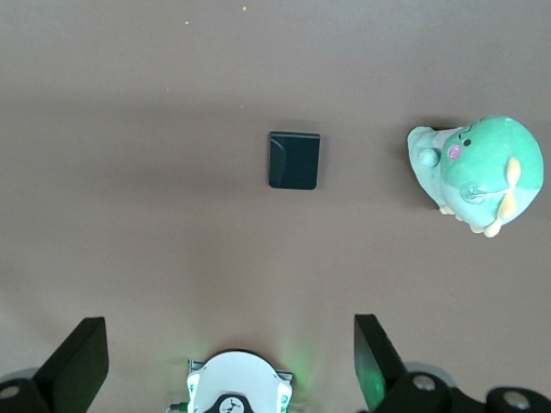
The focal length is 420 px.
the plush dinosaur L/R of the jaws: Right.
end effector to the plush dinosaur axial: 11 inches.
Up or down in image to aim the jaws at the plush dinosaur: Up.
